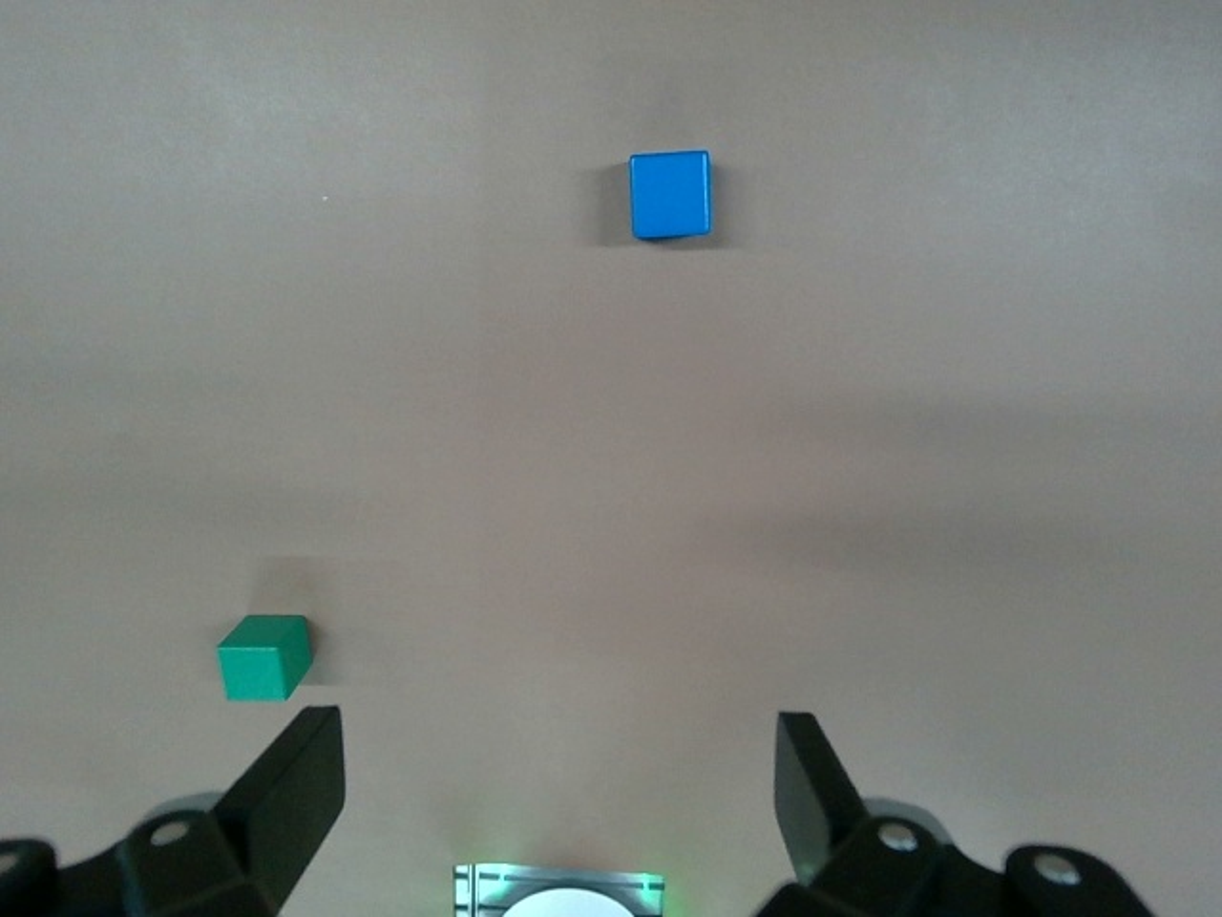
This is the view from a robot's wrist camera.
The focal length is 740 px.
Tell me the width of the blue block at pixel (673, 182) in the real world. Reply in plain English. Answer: Close to 2.0 inches.
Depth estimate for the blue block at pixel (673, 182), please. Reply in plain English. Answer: About 18.0 inches.
